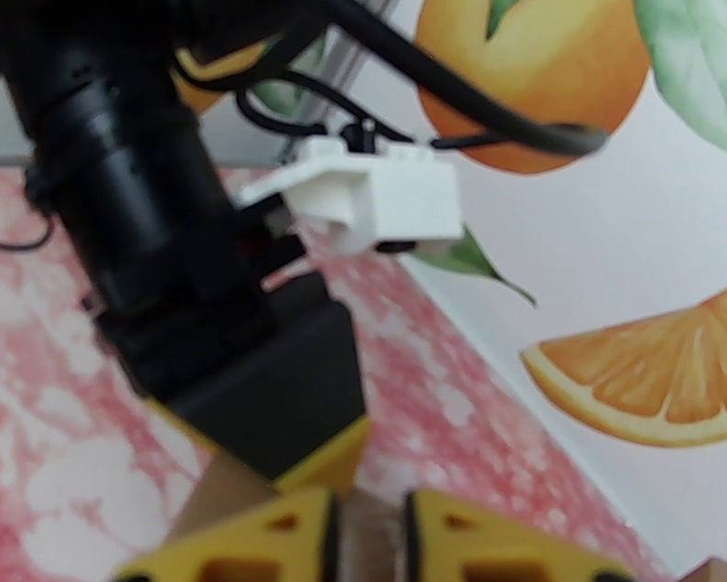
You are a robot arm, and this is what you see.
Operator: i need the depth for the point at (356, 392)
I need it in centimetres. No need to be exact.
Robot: 18 cm
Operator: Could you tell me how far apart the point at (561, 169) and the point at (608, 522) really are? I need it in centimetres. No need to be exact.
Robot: 34 cm
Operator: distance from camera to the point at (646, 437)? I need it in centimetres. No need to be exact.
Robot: 52 cm
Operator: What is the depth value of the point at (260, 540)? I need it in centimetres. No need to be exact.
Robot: 7 cm
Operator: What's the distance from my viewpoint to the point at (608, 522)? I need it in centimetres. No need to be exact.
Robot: 50 cm
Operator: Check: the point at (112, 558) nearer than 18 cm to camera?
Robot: no
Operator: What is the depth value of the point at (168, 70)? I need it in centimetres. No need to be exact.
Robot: 18 cm
